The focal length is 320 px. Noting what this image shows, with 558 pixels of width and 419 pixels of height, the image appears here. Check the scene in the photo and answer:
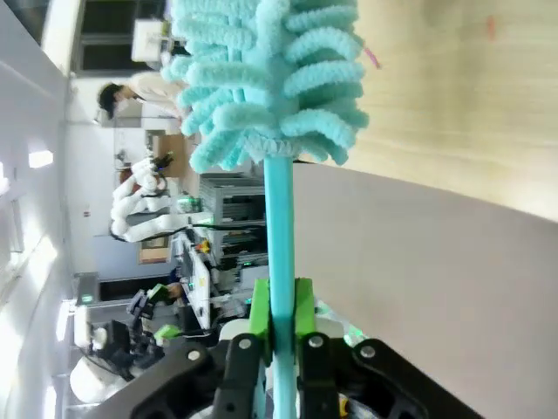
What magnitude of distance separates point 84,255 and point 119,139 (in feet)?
8.390

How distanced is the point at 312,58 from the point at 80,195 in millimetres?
6789

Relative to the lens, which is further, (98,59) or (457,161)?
(98,59)

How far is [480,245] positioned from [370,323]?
1.169ft

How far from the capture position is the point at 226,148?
10.6cm

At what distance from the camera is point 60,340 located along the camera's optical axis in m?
3.697

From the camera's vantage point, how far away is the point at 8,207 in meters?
2.471

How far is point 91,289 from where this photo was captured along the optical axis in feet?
17.499

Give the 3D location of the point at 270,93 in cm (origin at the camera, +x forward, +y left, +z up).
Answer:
(9.5, 0.3, 3.9)

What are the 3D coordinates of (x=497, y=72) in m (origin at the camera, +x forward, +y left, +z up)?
(0.142, -0.130, 0.085)

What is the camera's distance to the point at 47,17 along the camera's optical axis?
4.131 m

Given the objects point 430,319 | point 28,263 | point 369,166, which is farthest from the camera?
point 28,263

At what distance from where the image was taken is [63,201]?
5.136 m

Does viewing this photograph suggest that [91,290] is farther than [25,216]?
Yes

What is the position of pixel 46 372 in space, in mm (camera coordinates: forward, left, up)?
(2779, 2886, -1943)

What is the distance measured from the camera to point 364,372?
88mm

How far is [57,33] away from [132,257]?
506.8cm

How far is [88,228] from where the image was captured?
5712 millimetres

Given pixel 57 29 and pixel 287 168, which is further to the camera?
pixel 57 29

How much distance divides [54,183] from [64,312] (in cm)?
222.7

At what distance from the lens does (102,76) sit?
5.280 meters

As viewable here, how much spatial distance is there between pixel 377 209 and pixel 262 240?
2030 mm

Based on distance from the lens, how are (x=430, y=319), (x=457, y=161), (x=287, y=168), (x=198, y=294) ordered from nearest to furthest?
(x=287, y=168)
(x=457, y=161)
(x=430, y=319)
(x=198, y=294)
